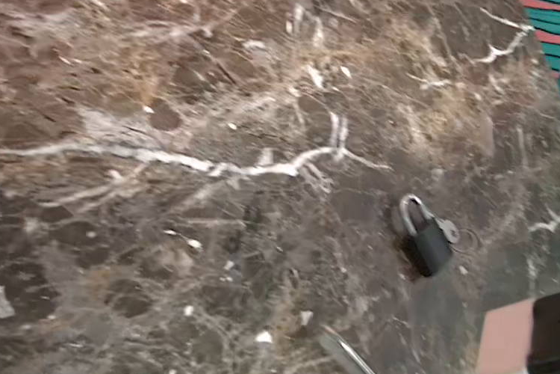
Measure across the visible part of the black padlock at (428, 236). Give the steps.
Actual size ~ 4.7 cm
Opposite edges: (423, 202), (434, 274)
Size in pixels = sqrt((434 - 423)**2 + (274 - 202)**2) = 73 px
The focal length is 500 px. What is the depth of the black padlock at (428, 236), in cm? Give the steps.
Depth = focal length * actual size / size in pixels = 500 * 4.7 / 73 = 32.2 cm
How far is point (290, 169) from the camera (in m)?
0.289
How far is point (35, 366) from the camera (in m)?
0.182
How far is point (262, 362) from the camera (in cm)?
24.0
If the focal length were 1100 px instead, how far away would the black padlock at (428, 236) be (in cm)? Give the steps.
Depth = focal length * actual size / size in pixels = 1100 * 4.7 / 73 = 70.8 cm
